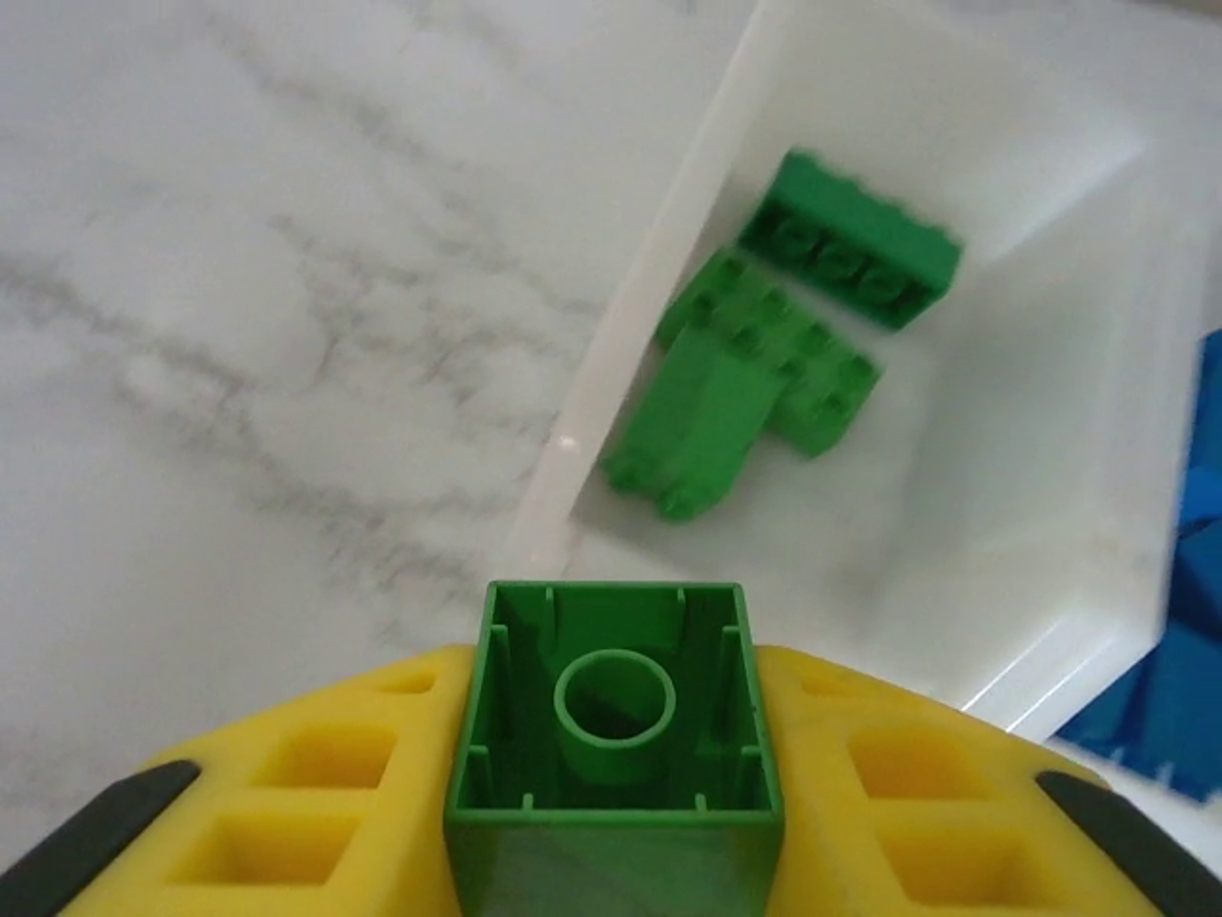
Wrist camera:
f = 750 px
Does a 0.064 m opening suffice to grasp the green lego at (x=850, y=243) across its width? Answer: Yes.
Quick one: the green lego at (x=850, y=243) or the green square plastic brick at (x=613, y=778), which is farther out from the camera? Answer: The green lego is further away.
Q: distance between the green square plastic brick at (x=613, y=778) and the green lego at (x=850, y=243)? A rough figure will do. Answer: That's roughly 19 cm.
